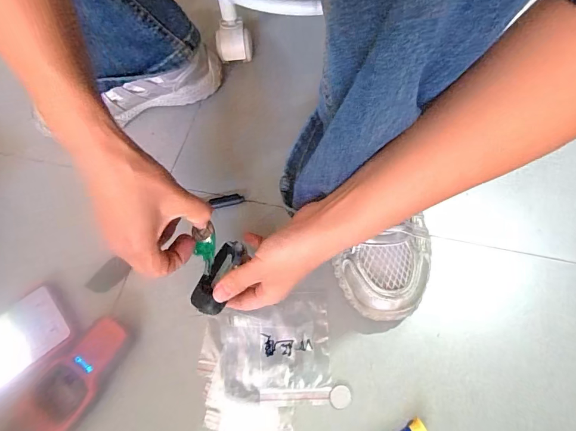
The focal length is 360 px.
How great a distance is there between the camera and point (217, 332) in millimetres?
366

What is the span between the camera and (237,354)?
13.99 inches

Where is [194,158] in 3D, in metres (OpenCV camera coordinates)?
(-0.119, -0.072, 0.457)

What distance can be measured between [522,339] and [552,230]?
0.130 metres

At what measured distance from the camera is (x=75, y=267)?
1.358 feet

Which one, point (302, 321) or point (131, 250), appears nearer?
point (131, 250)

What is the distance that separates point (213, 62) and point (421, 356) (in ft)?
1.422

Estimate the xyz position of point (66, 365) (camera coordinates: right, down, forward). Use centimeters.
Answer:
(-21.0, 14.3, 34.0)

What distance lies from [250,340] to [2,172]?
413 millimetres

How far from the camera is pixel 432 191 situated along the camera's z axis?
0.230 m

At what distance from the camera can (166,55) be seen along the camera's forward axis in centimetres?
41.8

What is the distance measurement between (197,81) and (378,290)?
350mm

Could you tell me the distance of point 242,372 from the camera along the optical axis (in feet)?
1.140

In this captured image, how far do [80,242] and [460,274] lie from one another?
0.437 metres

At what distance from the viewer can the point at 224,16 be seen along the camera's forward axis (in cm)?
48.1

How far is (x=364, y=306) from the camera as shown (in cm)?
34.4

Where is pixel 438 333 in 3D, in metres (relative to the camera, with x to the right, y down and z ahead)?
(0.150, 0.118, 0.358)

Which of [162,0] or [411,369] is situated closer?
[411,369]

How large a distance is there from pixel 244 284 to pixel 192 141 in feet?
0.822

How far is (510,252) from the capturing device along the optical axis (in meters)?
0.396

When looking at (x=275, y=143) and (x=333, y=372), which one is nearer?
(x=333, y=372)

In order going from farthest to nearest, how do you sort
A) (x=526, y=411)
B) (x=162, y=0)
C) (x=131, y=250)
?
(x=162, y=0), (x=526, y=411), (x=131, y=250)

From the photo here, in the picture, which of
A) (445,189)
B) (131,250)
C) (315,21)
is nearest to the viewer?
(445,189)
